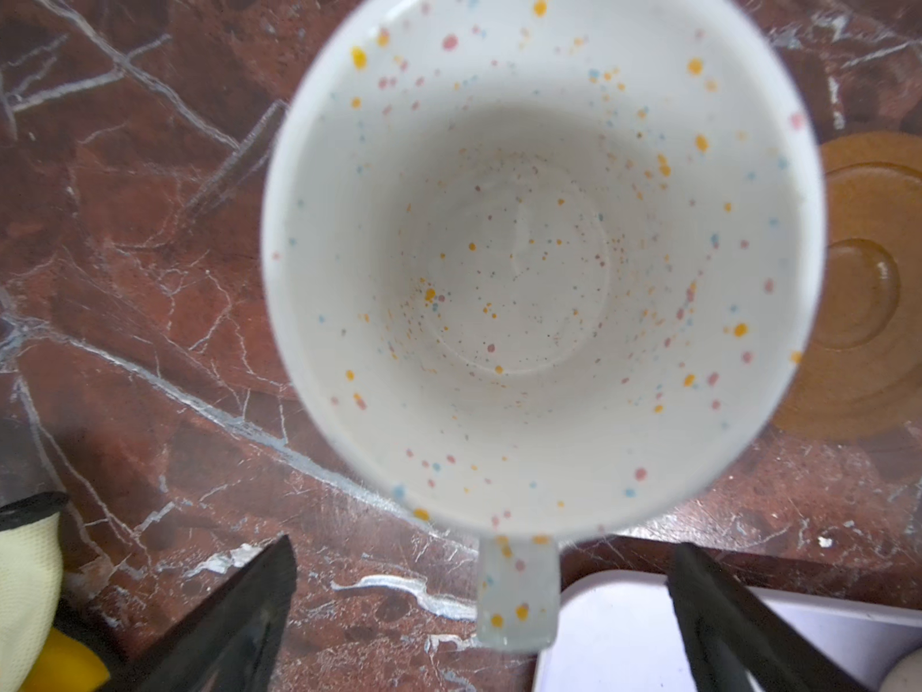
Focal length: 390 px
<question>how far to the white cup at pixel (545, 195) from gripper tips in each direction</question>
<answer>1.0 inches to the right; 2.7 inches up; 3.4 inches forward.</answer>
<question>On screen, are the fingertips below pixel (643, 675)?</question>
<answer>No.</answer>
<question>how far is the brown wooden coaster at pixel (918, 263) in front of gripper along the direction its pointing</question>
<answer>Approximately 3.3 inches.</answer>
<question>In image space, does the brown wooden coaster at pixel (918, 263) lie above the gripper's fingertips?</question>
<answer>Yes.</answer>
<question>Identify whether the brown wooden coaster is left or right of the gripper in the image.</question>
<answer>Right.</answer>
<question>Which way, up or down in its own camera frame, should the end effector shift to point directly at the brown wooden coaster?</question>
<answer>Up.</answer>
